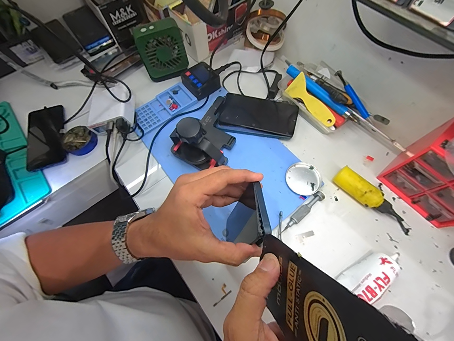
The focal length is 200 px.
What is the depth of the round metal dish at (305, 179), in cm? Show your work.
Opposite edges: (285, 178), (321, 178)
Real span ≈ 7.0 cm
Span in pixels = 321 - 285 = 36 px
Depth = focal length × real span / span in pixels = 200 × 7.0 / 36 = 38.9 cm
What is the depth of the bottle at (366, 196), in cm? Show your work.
Opposite edges: (334, 175), (409, 230)
Real span ≈ 16.4 cm
Span in pixels = √((409 - 334)² + (230 - 175)²) = 93 px
Depth = focal length × real span / span in pixels = 200 × 16.4 / 93 = 35.3 cm
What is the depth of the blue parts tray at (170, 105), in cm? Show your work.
Opposite edges: (138, 123), (189, 91)
Real span ≈ 13.4 cm
Span in pixels = √((189 - 138)² + (123 - 91)²) = 60 px
Depth = focal length × real span / span in pixels = 200 × 13.4 / 60 = 44.7 cm
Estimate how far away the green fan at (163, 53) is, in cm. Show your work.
Opposite edges: (153, 22), (170, 78)
Real span ≈ 13.4 cm
Span in pixels = √((170 - 153)² + (78 - 22)²) = 59 px
Depth = focal length × real span / span in pixels = 200 × 13.4 / 59 = 45.4 cm
